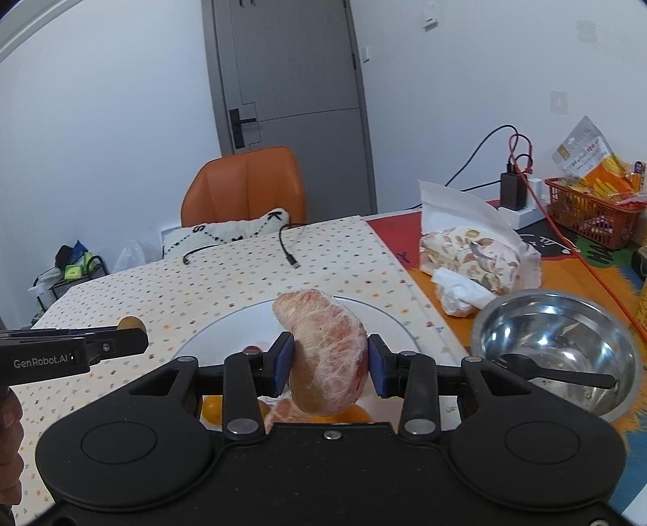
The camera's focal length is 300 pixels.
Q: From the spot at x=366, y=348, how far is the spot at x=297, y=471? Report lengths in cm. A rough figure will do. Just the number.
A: 9
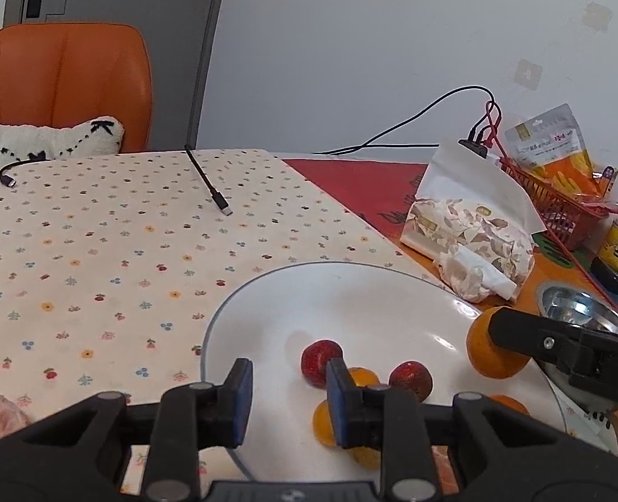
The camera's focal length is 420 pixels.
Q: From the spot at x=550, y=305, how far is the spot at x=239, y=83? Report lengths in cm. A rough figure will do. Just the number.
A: 146
